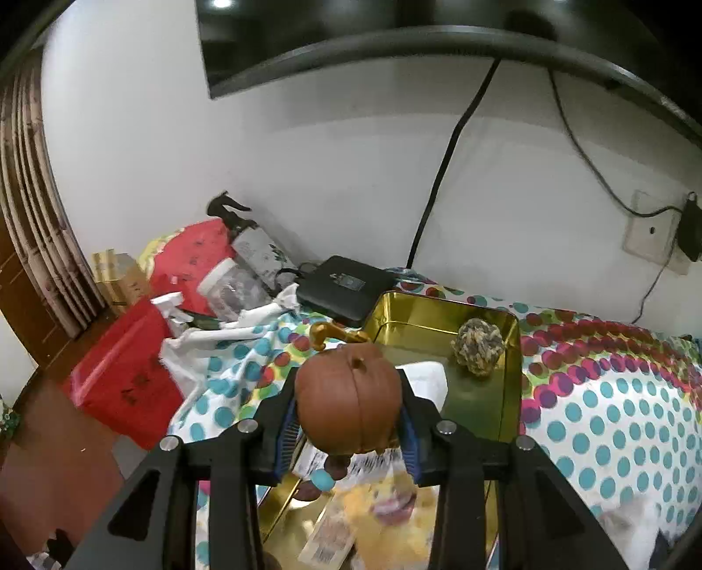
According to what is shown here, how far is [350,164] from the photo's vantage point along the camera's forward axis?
319mm

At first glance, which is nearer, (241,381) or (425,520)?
(425,520)

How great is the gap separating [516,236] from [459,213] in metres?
0.08

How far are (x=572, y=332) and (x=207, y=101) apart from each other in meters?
0.66

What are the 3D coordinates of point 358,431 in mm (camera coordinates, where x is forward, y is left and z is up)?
(82, -4, -43)

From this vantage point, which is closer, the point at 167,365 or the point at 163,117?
the point at 167,365

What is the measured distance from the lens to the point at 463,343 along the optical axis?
9.45 inches

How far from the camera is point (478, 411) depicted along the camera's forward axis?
8.76 inches

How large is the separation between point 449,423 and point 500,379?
0.707 feet

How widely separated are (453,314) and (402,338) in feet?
0.21

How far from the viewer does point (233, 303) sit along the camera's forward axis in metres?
0.34

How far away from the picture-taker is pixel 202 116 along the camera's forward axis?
1.094 ft

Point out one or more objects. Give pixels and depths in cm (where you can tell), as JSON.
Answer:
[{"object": "rope ball", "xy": [477, 352]}, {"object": "polka-dot cloth", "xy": [614, 421]}, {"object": "brown pumpkin-shaped ornament", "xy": [348, 398], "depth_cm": 8.1}, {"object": "open gold tin", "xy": [511, 386], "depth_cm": 20.9}]

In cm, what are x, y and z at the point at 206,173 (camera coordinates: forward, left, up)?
(41.2, 26.1, 24.2)

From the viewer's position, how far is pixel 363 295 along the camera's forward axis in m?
0.35

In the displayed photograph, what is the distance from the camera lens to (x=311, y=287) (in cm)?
36.4

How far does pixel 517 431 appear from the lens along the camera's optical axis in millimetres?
153
